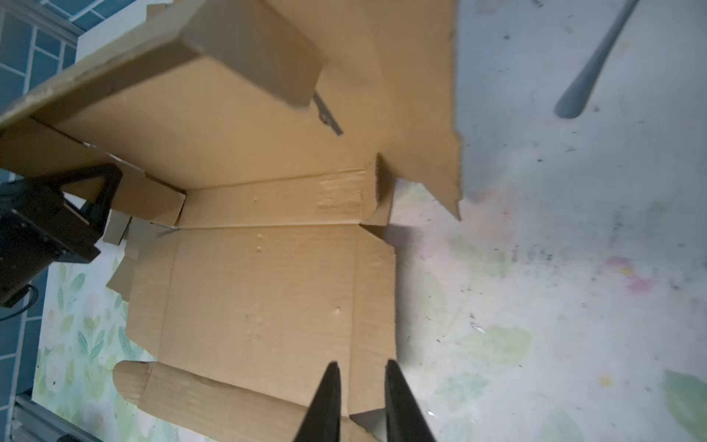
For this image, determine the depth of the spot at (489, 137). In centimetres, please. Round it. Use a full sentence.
In camera coordinates, the spot at (489, 137) has a depth of 21 centimetres.
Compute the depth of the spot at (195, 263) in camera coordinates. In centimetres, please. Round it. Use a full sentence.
The camera is separated from the spot at (195, 263) by 32 centimetres.
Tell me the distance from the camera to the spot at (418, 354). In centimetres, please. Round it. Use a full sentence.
Along the camera's viewing axis, the spot at (418, 354) is 22 centimetres out.
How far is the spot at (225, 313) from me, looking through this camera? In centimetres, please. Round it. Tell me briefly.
The spot at (225, 313) is at a depth of 29 centimetres.
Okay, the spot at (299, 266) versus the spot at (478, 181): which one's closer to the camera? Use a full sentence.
In this photo, of the spot at (299, 266) and the spot at (478, 181), the one closer to the camera is the spot at (478, 181).
